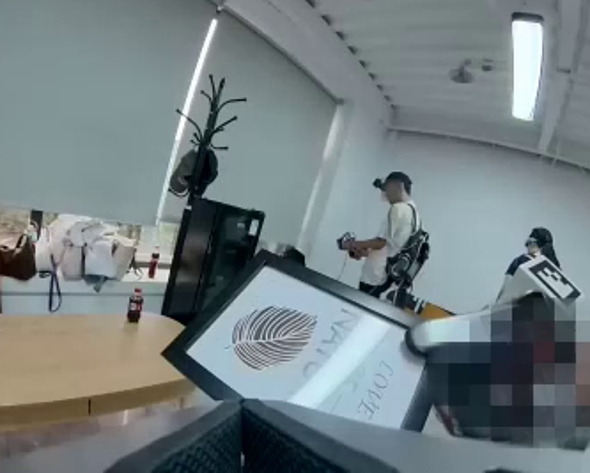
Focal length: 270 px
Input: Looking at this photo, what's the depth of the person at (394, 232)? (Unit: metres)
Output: about 2.03 metres
